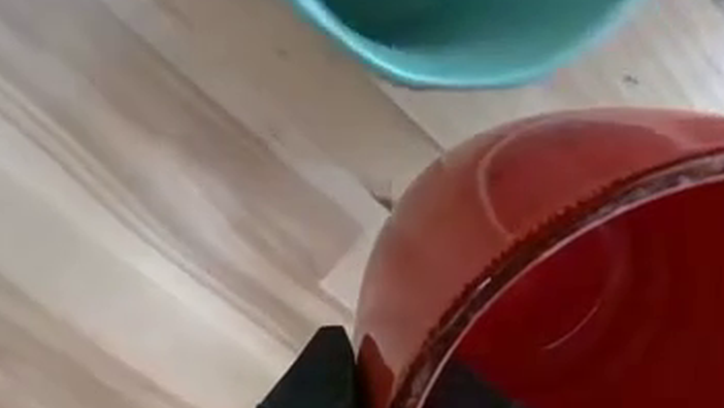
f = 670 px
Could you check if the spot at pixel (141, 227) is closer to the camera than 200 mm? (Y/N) N
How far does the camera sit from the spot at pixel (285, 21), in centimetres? 26.7 cm
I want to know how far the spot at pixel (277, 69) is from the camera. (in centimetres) 27.0 cm
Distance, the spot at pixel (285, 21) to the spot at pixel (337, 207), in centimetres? 7.9 cm
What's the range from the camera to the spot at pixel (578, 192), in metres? 0.078 m
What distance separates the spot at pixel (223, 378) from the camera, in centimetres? 29.7 cm
